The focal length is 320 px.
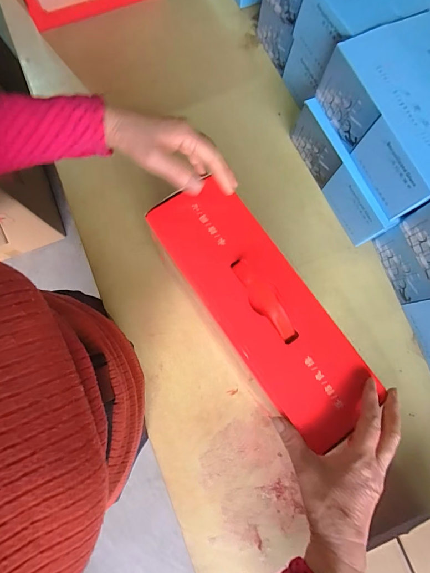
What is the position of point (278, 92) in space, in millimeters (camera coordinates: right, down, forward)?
(152, -464, 726)

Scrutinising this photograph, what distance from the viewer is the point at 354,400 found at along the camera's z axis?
14.13 inches

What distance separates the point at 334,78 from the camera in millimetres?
535

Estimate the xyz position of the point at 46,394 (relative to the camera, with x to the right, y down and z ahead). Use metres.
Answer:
(-0.121, 0.077, 0.233)

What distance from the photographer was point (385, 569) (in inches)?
18.54

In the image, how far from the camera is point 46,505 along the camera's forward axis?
0.684ft

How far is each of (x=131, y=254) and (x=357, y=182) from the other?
46.8cm

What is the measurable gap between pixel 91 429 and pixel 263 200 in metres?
0.59

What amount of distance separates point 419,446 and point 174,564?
3.333 ft

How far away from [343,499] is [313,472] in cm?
3.1

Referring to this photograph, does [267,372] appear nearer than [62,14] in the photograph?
Yes

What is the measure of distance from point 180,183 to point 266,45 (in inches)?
25.44

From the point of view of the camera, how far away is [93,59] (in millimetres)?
771

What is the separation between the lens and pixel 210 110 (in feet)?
2.43

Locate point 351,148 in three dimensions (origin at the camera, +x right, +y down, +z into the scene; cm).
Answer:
(25.3, -26.0, 57.7)

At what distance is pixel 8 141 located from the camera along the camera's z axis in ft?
1.01

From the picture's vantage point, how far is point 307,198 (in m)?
0.71

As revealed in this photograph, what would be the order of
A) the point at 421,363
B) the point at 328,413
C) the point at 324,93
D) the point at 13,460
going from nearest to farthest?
the point at 13,460, the point at 328,413, the point at 324,93, the point at 421,363

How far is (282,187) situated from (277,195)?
23mm

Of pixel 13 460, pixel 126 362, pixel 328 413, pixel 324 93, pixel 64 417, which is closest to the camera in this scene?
pixel 13 460

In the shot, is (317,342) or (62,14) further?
(62,14)

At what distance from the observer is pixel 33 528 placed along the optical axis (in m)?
0.20

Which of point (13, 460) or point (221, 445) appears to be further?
point (221, 445)
